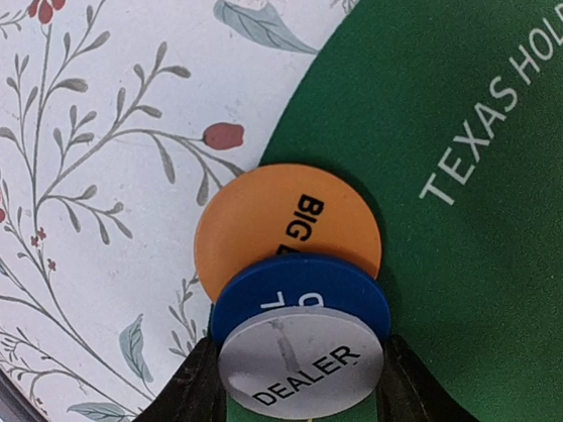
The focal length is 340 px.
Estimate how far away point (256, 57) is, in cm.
8.7
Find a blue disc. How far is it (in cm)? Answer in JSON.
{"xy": [290, 280], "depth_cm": 7.9}
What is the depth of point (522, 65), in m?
0.084
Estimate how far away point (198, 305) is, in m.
0.094
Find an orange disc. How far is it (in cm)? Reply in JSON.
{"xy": [280, 209], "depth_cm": 8.5}
